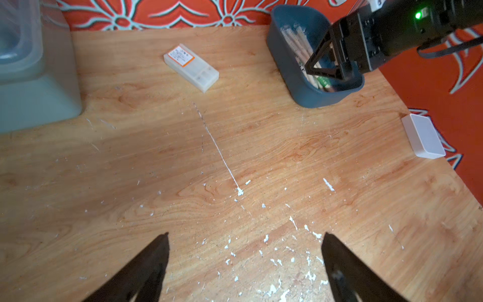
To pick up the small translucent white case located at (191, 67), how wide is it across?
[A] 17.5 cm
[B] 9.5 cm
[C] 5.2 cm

C

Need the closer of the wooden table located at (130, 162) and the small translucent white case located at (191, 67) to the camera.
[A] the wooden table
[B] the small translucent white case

A

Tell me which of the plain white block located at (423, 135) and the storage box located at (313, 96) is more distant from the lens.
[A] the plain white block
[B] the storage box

A

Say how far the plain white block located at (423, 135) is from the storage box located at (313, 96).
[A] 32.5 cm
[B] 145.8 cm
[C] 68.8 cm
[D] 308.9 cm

A

